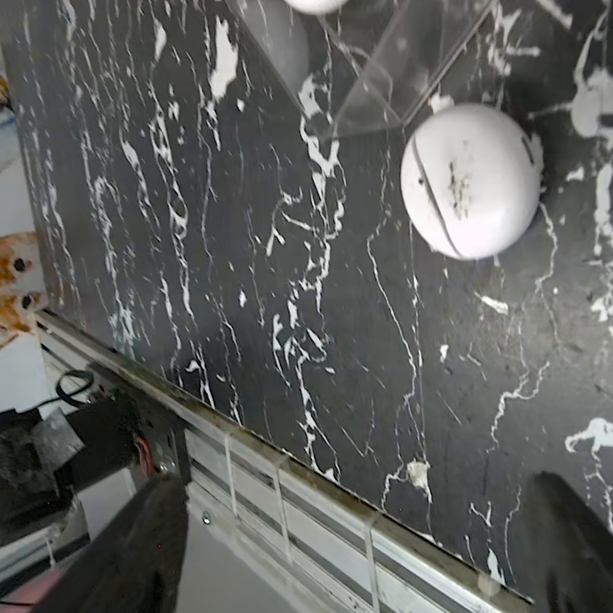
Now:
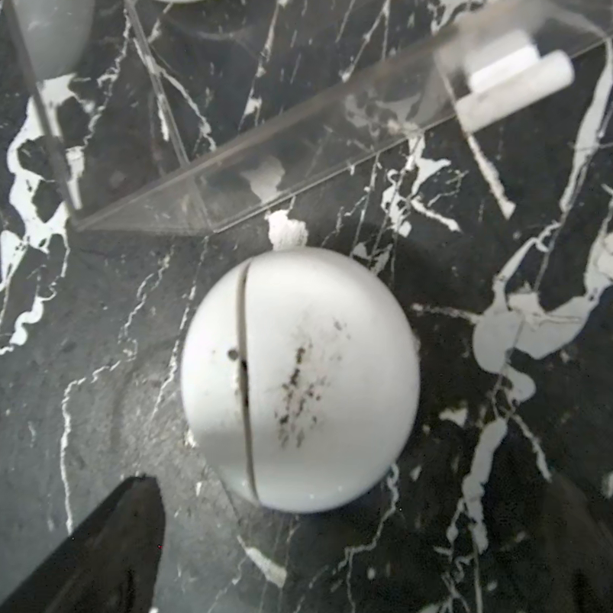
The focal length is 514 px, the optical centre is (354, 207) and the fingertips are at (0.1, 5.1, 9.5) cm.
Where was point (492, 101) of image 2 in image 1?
out of view
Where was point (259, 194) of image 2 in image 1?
[420, 91]
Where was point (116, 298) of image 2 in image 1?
[373, 186]
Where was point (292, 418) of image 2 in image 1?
[459, 202]
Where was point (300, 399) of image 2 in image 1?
[459, 190]
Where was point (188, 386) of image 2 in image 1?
[410, 211]
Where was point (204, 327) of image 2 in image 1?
[405, 174]
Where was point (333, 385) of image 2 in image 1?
[473, 175]
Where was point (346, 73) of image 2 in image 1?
out of view
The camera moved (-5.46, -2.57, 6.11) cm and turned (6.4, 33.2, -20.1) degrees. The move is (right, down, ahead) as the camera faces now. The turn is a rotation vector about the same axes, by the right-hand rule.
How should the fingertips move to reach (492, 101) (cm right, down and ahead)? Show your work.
Same point in image 1: out of view, so can't triangulate
Estimated depth ≈ 9.2 cm
Right of the camera = (x - centre x) × depth / focal length = (492 - 354) × 9.2 / 514 = 2.5 cm
Down from the camera = (y - centre y) × depth / focal length = (101 - 207) × 9.2 / 514 = -1.9 cm
Offset = (right, down, depth) - fingertips = (2.5, -1.9, 9.2) - (0.1, 5.1, 9.5) = (2.4, -7.0, -0.3) cm
If I closed now, would that point be between the fingertips? no
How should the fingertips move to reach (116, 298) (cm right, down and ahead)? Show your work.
Same point in image 1: (373, 186)
Lens distortion: small, but non-square pixels can throw off triangulation
Estimated depth ≈ 13.0 cm
Right of the camera = (x - centre x) × depth / focal length = (116 - 354) × 13.0 / 514 = -6.0 cm
Down from the camera = (y - centre y) × depth / focal length = (298 - 207) × 13.0 / 514 = 2.3 cm
Offset = (right, down, depth) - fingertips = (-6.0, 2.3, 13.0) - (0.1, 5.1, 9.5) = (-6.1, -2.8, 3.5) cm
If I closed now, would that point be between the fingertips? no
